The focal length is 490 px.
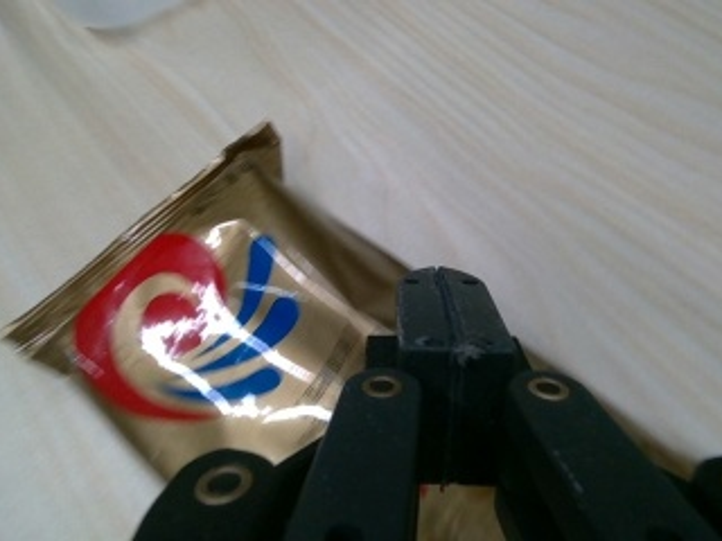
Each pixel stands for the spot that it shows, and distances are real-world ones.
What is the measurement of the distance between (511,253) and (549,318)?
2.4 centimetres

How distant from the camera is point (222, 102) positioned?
7.75 inches

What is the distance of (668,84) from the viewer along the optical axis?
18.1 centimetres

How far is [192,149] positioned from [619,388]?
166 millimetres

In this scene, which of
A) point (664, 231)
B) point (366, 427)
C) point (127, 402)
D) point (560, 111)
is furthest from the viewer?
point (560, 111)

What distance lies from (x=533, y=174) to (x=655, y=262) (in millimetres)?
49

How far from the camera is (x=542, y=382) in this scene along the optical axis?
0.070m

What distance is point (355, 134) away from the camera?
184 mm

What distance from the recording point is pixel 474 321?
8.3 centimetres

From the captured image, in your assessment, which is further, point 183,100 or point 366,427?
point 183,100

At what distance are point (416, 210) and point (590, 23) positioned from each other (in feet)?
0.382

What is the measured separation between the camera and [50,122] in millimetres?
200

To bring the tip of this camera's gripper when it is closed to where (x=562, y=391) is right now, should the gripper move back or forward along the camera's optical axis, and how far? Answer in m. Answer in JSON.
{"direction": "back", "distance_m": 0.044}

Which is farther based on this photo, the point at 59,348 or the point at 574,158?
the point at 574,158

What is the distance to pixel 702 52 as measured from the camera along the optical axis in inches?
7.31

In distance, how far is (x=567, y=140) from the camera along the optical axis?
17.4 cm

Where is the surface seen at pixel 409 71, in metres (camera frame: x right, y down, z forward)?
(0.020, -0.080, 0.195)

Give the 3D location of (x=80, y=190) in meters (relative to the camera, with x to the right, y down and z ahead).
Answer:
(-0.102, -0.029, 0.184)

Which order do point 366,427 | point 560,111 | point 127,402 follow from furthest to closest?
point 560,111 > point 127,402 > point 366,427

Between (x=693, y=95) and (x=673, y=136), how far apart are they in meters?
0.023

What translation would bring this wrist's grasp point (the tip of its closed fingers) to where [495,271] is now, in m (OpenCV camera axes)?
(0.028, -0.006, 0.043)

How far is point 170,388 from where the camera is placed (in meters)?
0.121

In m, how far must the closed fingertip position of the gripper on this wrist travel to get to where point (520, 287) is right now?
0.053

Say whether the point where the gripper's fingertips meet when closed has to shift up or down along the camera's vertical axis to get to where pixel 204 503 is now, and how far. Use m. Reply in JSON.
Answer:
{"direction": "down", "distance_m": 0.019}

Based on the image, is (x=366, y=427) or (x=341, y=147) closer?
(x=366, y=427)

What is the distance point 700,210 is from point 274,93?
0.528 ft

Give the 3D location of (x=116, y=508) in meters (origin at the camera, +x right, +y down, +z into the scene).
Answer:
(-0.066, 0.065, 0.136)
